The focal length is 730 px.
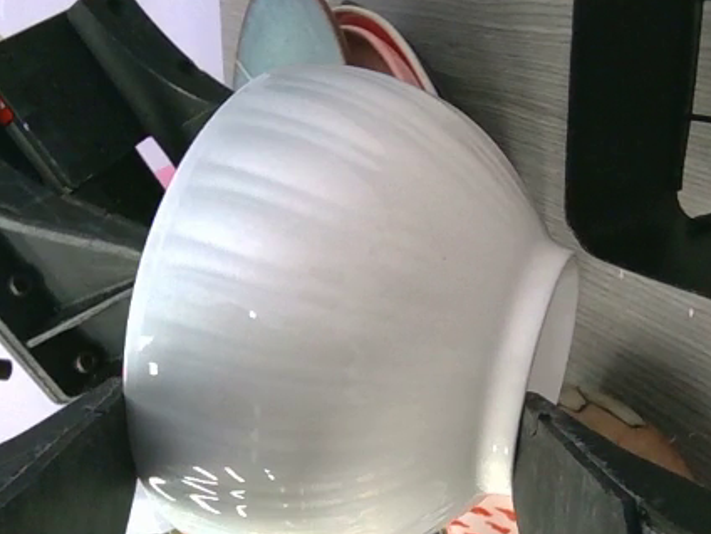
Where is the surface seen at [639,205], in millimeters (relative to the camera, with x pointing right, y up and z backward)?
(91, 19, -236)

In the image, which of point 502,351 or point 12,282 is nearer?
point 502,351

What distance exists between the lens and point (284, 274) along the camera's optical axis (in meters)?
0.120

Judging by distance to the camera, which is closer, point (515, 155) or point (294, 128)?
point (294, 128)

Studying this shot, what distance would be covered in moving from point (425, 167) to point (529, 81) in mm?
219

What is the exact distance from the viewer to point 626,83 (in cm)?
22.2

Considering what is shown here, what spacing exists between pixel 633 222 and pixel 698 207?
4.9cm

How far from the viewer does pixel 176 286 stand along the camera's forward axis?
12.3 cm

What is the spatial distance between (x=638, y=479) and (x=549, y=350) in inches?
1.80

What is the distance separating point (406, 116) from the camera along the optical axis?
137 millimetres

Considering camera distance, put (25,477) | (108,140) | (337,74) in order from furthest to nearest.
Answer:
(108,140) > (337,74) > (25,477)

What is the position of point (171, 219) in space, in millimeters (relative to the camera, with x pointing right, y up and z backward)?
(-32, 8, -127)

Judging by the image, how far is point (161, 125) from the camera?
0.250 metres

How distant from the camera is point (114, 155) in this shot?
24.3 centimetres

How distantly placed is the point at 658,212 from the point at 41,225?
18.7 cm

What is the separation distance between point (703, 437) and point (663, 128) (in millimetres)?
124

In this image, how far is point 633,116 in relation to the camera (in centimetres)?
22.7

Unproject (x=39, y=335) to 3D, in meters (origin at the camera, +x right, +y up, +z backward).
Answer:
(-0.089, -0.019, -0.201)

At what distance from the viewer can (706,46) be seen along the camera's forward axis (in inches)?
9.90

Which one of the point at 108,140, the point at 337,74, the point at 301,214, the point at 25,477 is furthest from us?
the point at 108,140

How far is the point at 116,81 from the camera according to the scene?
24.9 centimetres

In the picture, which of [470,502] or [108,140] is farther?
[108,140]

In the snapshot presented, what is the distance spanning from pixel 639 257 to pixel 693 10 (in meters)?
0.080
